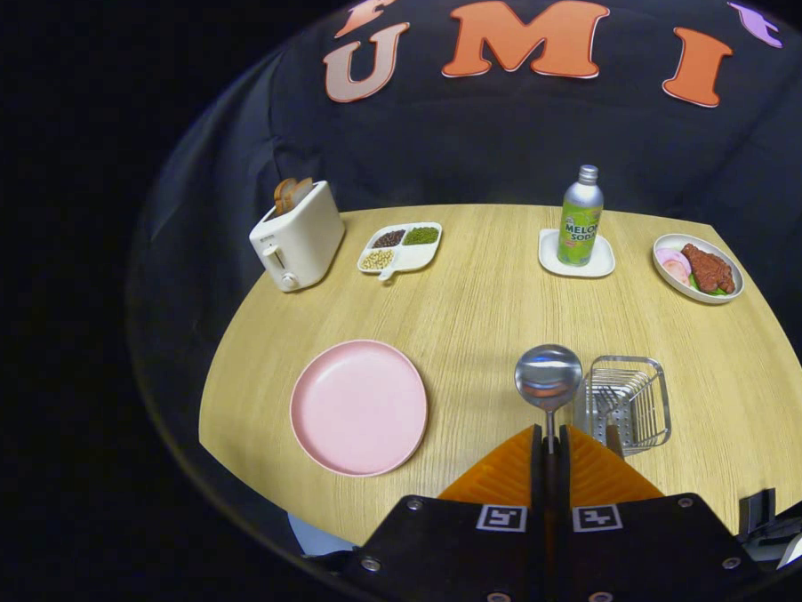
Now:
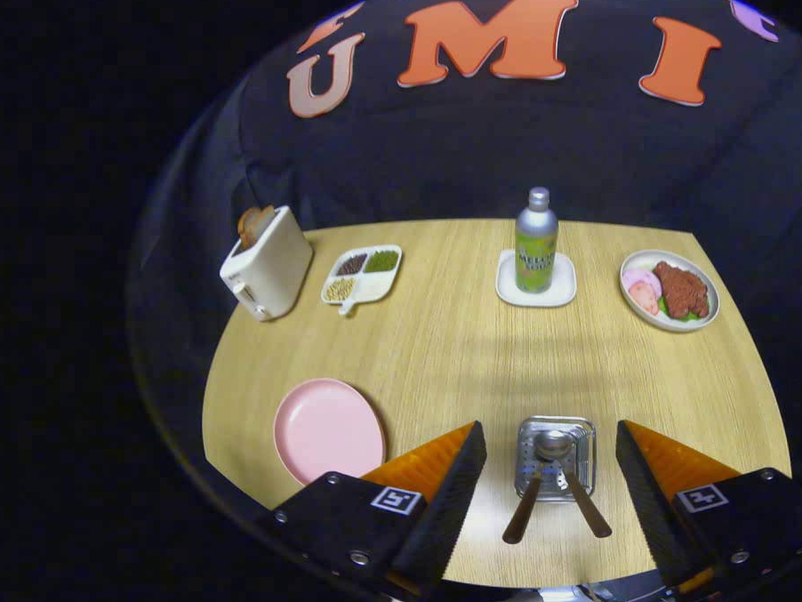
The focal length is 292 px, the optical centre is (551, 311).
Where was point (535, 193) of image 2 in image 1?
[585, 168]
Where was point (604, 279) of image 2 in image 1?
[637, 257]
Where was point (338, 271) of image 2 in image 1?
[374, 244]
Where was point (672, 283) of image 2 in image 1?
[700, 261]
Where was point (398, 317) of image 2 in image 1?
[441, 285]
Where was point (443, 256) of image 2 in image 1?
[482, 233]
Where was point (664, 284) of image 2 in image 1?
[693, 263]
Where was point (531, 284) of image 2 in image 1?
[573, 256]
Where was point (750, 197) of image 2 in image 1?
[762, 193]
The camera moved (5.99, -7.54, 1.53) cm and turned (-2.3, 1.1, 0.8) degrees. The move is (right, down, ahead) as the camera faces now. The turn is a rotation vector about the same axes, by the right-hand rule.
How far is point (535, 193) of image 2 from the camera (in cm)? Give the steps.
In image 1: (585, 168)
Lens distortion: too large to triangulate
Depth by eye ≈ 34.6 cm
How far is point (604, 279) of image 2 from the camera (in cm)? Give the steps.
In image 1: (637, 257)
Lens distortion: too large to triangulate
Depth by eye ≈ 52.3 cm
